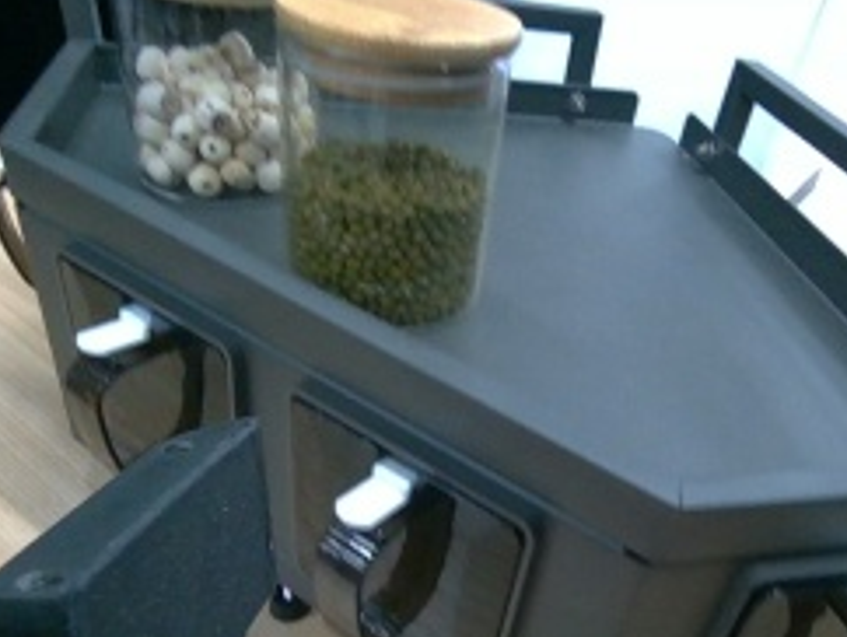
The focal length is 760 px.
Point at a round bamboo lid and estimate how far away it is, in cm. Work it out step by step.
Position in the image: (428, 29)
Opposite edges: (288, 29), (519, 29)
Size in the image = 519 - 288 = 231 px
Real size ~ 6.0 cm
Depth = focal length * real size / size in the image = 760 * 6.0 / 231 = 19.7 cm
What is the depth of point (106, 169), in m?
0.287
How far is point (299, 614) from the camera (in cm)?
29.8
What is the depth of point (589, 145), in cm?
39.3
